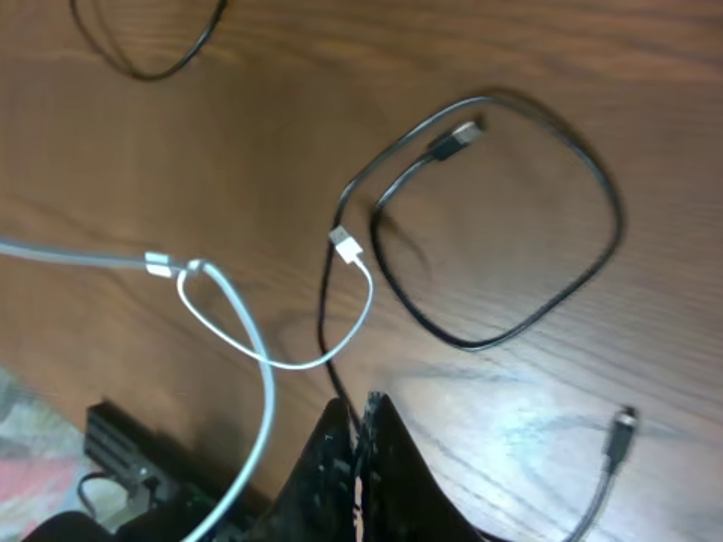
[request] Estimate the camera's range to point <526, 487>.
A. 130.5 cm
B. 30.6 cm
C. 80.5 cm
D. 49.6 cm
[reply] B
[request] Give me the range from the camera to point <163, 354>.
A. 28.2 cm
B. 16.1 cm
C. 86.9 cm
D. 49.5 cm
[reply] D
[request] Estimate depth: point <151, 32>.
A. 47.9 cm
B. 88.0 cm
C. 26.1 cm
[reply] A
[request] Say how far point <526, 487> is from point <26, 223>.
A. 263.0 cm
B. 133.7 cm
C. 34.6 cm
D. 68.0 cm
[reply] D
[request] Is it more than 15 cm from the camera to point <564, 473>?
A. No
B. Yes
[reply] B
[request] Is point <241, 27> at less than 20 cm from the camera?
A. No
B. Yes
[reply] A
